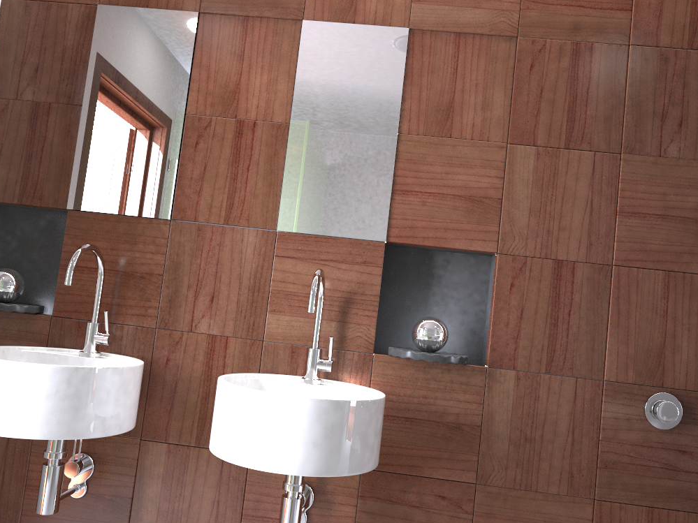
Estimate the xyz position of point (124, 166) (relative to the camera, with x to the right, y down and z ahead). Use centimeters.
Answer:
(-66, -28, 184)

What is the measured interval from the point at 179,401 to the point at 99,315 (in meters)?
0.34

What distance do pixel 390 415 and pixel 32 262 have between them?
1.21 m

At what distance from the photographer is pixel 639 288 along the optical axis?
5.58 ft

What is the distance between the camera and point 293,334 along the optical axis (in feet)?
5.77

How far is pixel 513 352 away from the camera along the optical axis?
1.71 meters

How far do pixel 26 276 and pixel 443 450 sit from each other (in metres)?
1.38

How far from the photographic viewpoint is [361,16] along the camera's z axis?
1835 mm

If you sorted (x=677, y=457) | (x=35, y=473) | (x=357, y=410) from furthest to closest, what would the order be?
1. (x=35, y=473)
2. (x=677, y=457)
3. (x=357, y=410)

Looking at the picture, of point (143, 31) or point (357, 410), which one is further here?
point (143, 31)

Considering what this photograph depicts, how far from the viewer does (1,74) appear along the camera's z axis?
1.90 metres

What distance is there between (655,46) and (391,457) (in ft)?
4.53

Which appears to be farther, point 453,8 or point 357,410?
point 453,8

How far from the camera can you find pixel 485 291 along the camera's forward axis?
185 cm

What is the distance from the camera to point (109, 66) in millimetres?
1871

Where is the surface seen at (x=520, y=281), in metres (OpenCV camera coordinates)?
(0.48, 0.06, 1.73)

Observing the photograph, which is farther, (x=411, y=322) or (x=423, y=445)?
(x=411, y=322)

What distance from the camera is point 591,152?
1.75 meters

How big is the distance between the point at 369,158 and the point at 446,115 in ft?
0.84

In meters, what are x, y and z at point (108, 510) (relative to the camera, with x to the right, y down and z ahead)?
(-0.68, 0.70, 1.75)

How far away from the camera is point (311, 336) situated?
5.76ft

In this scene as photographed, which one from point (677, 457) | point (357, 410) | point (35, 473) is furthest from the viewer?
point (35, 473)

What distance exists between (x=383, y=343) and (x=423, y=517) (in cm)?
49
